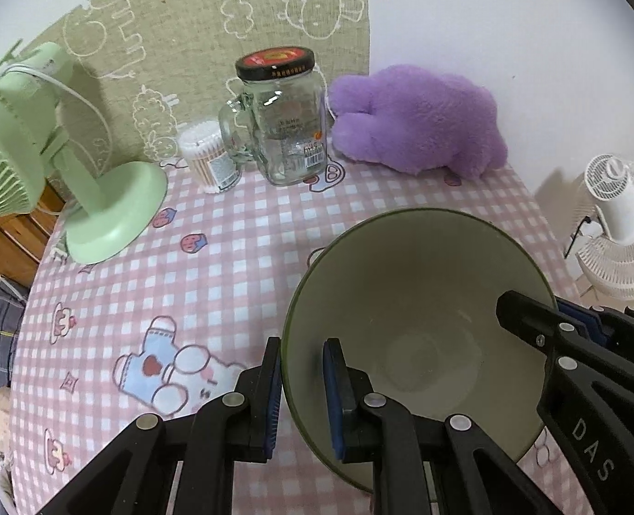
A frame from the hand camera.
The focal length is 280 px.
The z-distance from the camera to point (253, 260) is 0.255 m.
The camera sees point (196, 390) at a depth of 0.191 m.
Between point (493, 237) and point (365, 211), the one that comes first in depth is point (493, 237).
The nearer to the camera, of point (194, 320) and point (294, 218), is point (194, 320).
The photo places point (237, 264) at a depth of 0.253 m.
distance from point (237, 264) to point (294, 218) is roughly 0.073 m
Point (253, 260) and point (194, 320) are 0.077 m apart.
